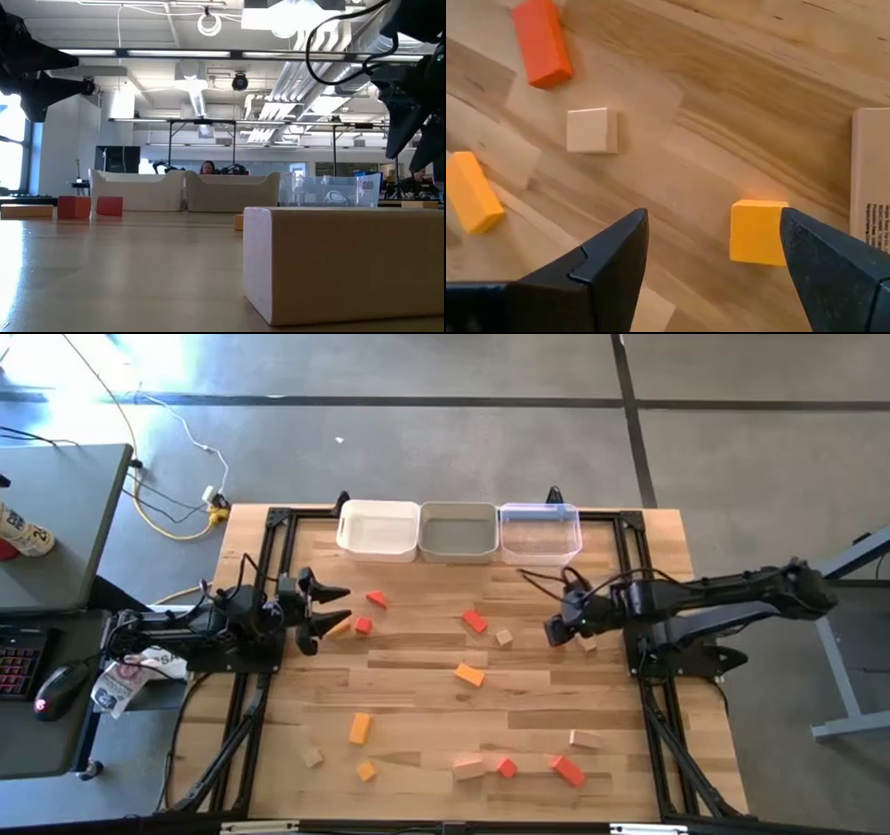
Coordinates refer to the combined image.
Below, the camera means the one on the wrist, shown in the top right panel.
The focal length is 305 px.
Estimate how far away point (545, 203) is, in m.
0.228
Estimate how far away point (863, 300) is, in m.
0.063
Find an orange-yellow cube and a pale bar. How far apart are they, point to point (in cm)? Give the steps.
Orange-yellow cube: at (758, 232), depth ≈ 16.8 cm
Pale bar: at (888, 175), depth ≈ 15.2 cm
Difference across the image ≈ 7.0 cm
Depth difference = 16.8 - 15.2 = 1.6 cm
Straight-line distance = √(difference across the image² + depth difference²) = √(7.0² + 1.6²) = 7.2 cm
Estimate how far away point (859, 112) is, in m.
0.157
